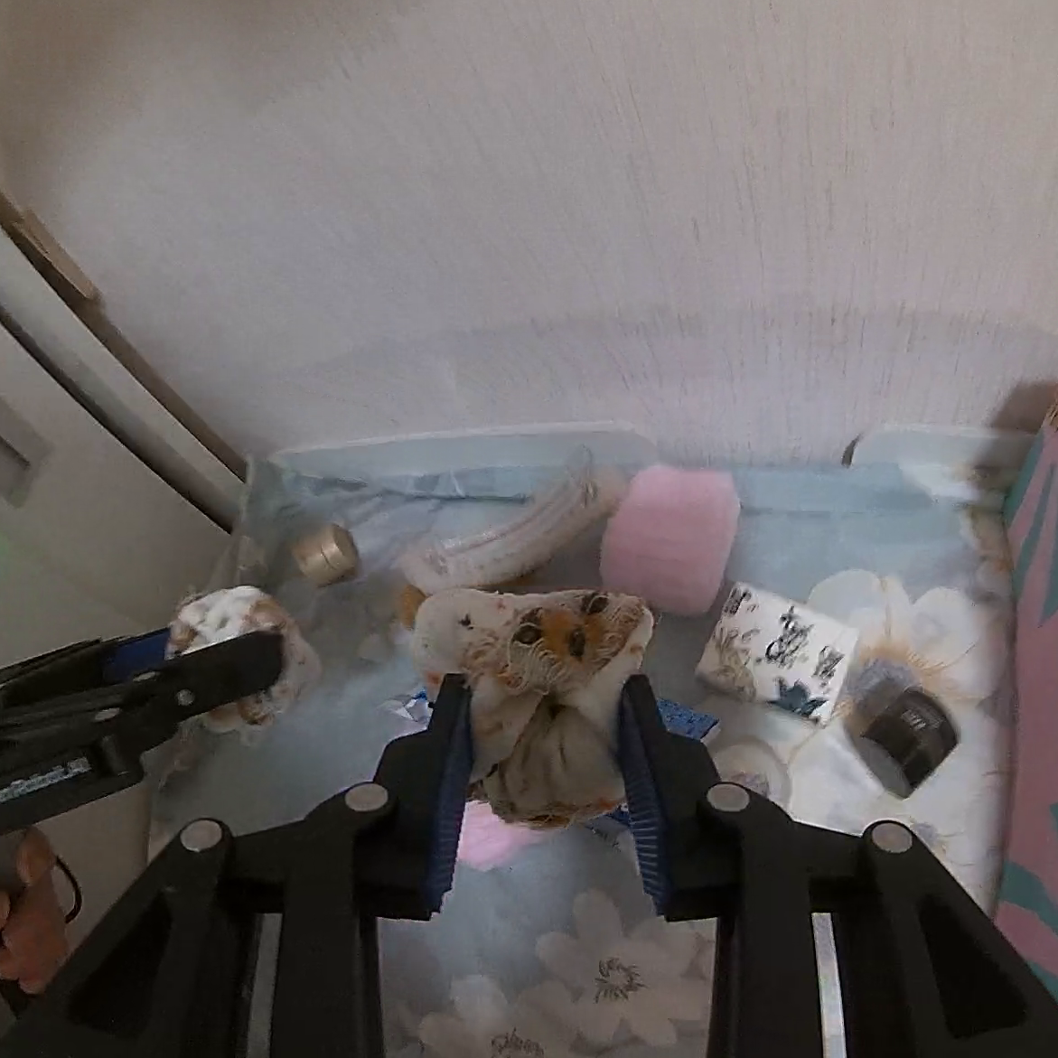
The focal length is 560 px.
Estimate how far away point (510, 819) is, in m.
0.120
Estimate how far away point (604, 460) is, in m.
0.276
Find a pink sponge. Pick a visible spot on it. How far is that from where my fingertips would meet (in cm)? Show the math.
Where the fingertips would meet: at (545, 700), depth ~ 12.9 cm
Pink sponge: at (674, 527), depth ~ 22.4 cm
Ahead = object depth - fingertip depth = 22.4 - 12.9 = 9.5 cm
Right of the fingertips ~ 5.4 cm
Down from the fingertips ~ -4.5 cm
Total distance = sqrt(ahead**2 + right**2 + down**2) = sqrt(9.5**2 + 5.4**2 + (-4.5)**2) = 11.8 cm
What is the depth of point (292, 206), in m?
0.182
